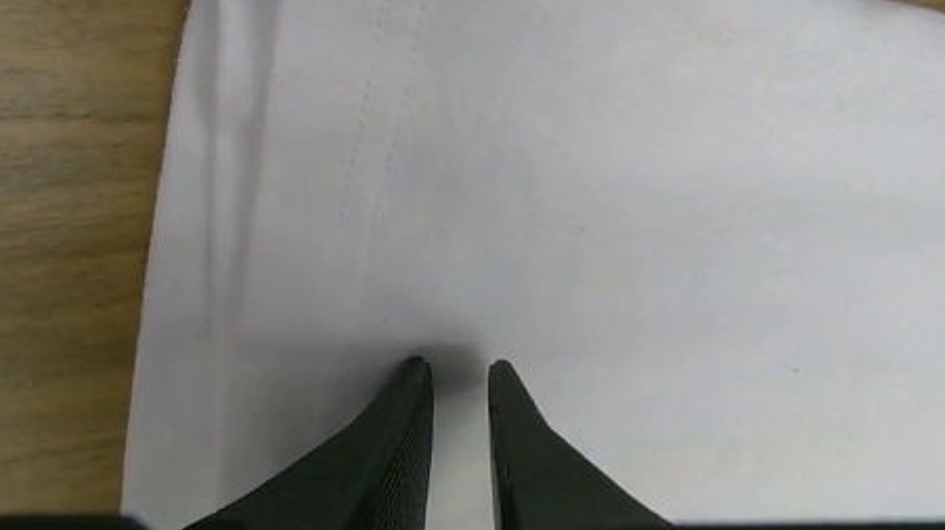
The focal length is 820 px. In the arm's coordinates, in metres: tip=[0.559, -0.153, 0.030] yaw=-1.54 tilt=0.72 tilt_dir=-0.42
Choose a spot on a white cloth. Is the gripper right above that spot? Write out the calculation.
White cloth: pixel (694, 158)
Spot straight below the gripper: (444, 364)
Offset right in the image ≈ 0.052 m
Offset up in the image ≈ 0.036 m
Image right, in the arm's axes = (cos(yaw), sin(yaw)) = (cos(-1.54), sin(-1.54)) = (0.031, -1.000)
Image up, in the arm's axes = (-sin(yaw), cos(yaw)) = (1.000, 0.031)
Move = offset right × image right + offset up × image up = 0.052 × (0.031, -1.000) + 0.036 × (1.000, 0.031) = (0.038, -0.051) m
Target = tip + move = (0.559, -0.153) + (0.038, -0.051) = (0.597, -0.204) m
Length of the move = √(0.038² + (-0.051)²) = 0.064 m
Lined up (within 0.02 m)? 0.064 ≥ 0.02, so no
